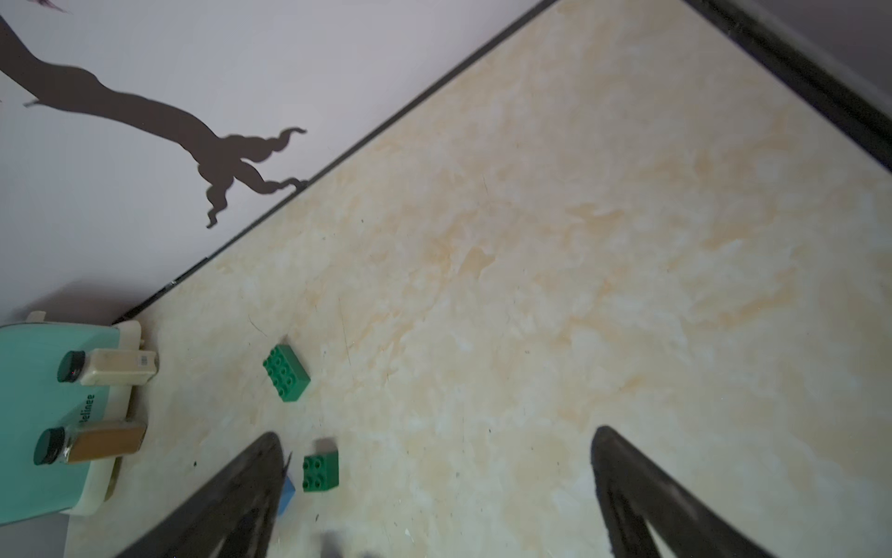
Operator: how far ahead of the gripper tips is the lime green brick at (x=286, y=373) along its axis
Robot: 22.7cm
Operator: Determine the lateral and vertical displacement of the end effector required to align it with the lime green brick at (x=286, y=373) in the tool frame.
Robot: Left: 18.7cm, down: 18.9cm
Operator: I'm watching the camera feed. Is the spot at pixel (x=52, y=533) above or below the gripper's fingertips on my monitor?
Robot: Below
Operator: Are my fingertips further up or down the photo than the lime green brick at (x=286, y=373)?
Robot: Down
